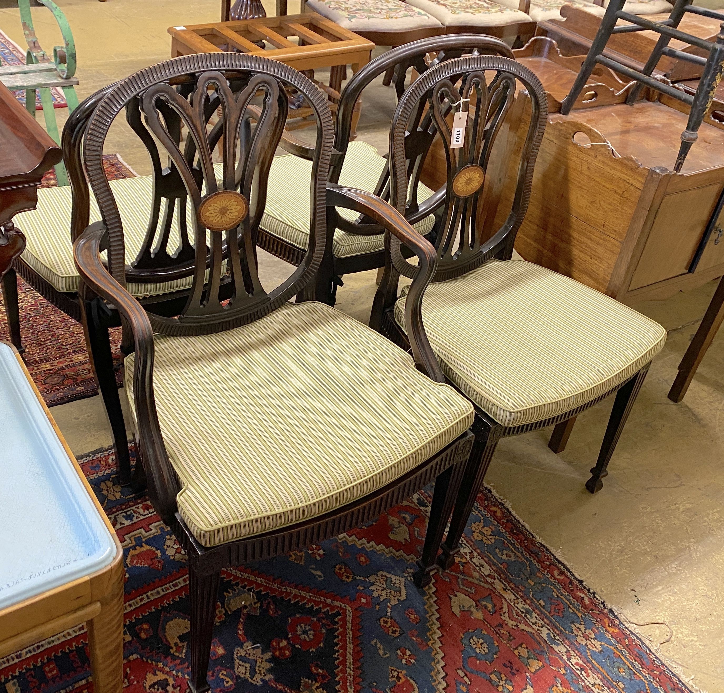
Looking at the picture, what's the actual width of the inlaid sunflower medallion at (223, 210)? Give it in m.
0.09

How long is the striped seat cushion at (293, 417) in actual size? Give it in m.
0.49

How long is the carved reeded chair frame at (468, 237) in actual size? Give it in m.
0.96

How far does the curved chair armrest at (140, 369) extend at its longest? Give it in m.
0.46

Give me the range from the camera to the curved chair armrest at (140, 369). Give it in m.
1.66

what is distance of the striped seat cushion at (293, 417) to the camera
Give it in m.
1.79

